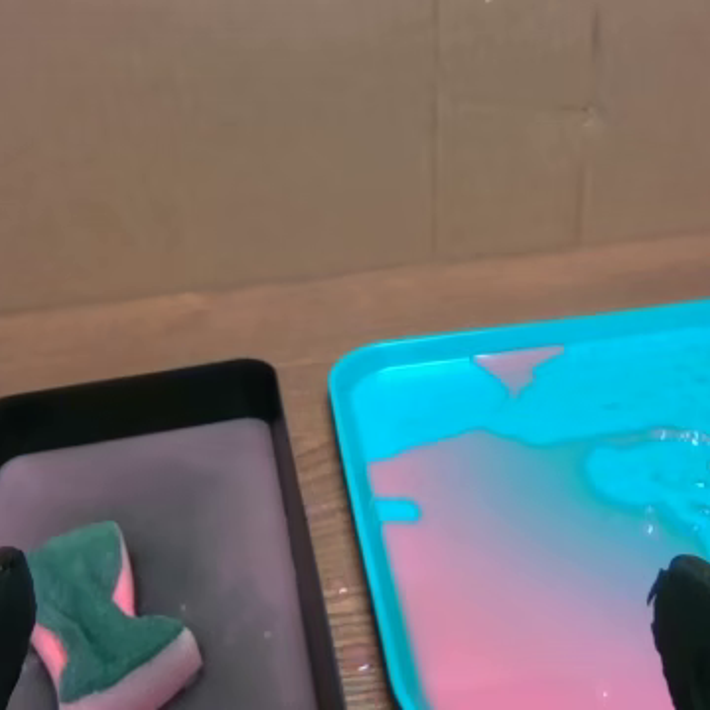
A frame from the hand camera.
Which ways, and how much each, should the gripper shift so its fingertips land on the sponge? No need to be exact.
=> 8 centimetres to the left, 13 centimetres down and 9 centimetres forward
